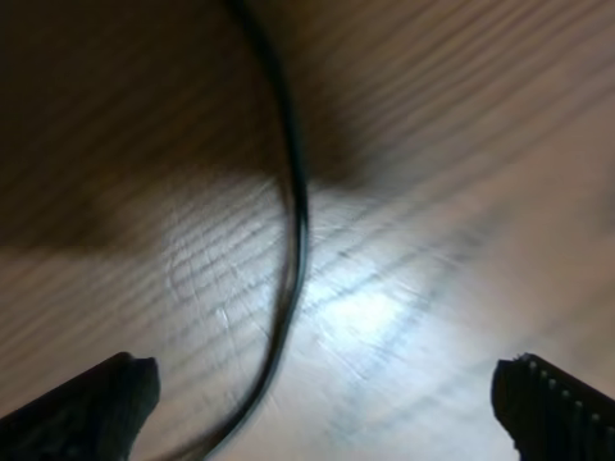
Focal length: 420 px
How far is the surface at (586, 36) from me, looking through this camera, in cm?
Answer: 13.0 cm.
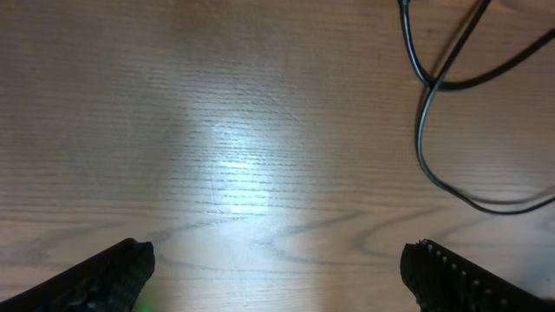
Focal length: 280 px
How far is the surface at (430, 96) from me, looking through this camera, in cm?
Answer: 21.4 cm.
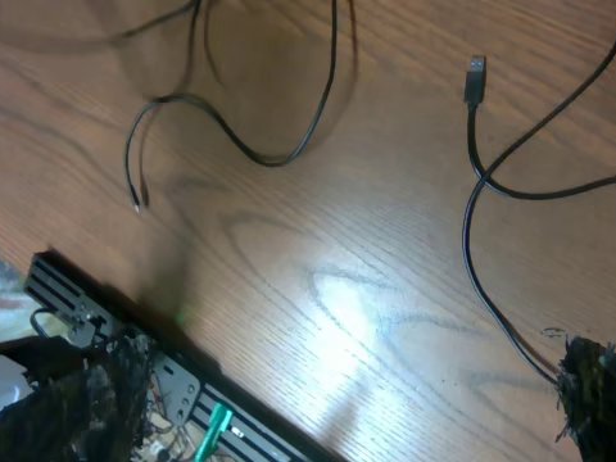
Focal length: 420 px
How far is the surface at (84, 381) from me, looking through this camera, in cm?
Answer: 7.9 cm.
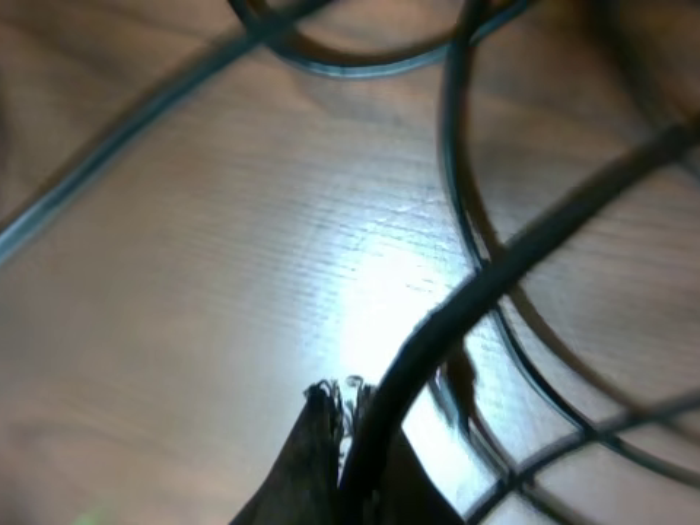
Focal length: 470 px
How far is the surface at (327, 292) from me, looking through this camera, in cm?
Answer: 16.1 cm.
